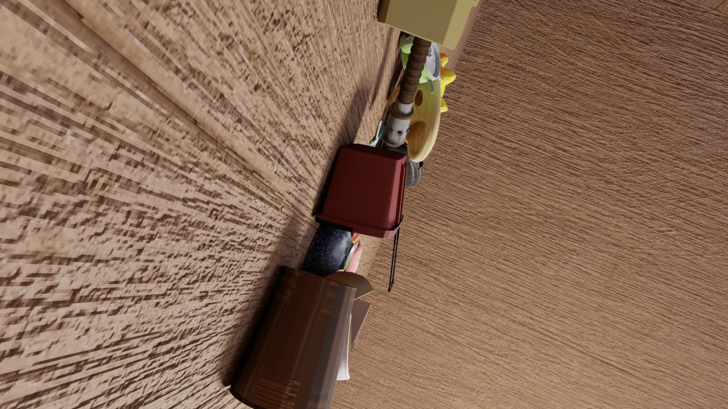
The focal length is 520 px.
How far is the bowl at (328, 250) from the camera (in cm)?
86.8
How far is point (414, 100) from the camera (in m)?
0.93
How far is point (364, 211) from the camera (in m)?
0.72
